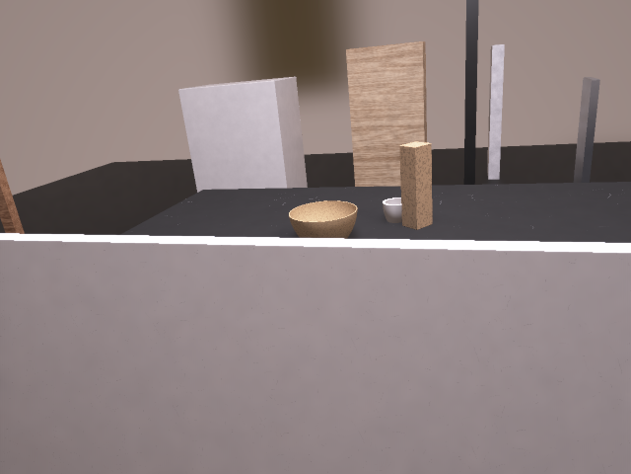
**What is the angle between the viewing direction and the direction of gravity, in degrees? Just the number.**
70

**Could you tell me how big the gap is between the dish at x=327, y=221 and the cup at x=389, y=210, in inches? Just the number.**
2.9

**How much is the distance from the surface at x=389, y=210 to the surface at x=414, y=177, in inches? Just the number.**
3.8

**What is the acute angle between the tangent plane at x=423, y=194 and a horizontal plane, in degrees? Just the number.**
90

